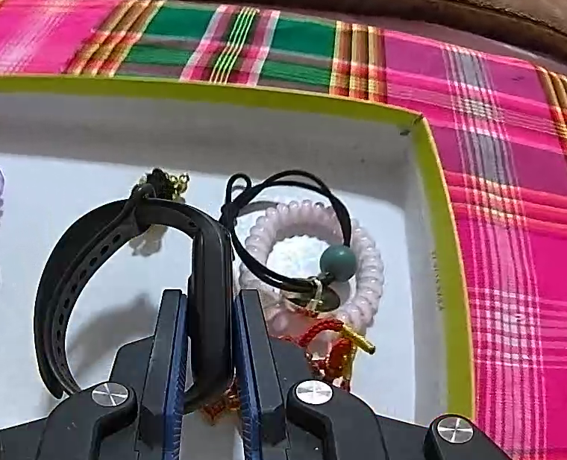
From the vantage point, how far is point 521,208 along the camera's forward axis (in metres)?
0.200

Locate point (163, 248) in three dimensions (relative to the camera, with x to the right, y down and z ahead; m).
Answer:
(-0.044, 0.007, 0.166)

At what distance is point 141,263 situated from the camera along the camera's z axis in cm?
16.2

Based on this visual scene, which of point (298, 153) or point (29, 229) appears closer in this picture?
point (29, 229)

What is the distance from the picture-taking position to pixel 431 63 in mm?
256

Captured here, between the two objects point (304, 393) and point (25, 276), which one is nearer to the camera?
point (304, 393)

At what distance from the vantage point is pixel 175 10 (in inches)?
10.34

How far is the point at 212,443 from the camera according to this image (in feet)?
0.428

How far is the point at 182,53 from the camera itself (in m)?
0.237

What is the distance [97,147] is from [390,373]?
15.1 cm

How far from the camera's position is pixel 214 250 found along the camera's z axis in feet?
0.402

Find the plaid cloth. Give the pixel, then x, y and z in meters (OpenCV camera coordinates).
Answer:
(546, 212), at (0.131, -0.006, 0.200)

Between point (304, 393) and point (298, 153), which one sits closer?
point (304, 393)

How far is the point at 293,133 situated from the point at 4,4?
253 mm

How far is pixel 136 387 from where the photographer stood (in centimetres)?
8.1

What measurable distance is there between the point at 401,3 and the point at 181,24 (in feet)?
1.167

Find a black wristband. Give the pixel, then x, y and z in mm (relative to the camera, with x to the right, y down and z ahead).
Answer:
[76,277], at (-58, 15, 121)

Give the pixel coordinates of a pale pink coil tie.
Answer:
(314, 264)

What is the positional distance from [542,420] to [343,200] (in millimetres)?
122

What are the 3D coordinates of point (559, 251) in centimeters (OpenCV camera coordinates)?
(13.1, 1.3, 18.8)
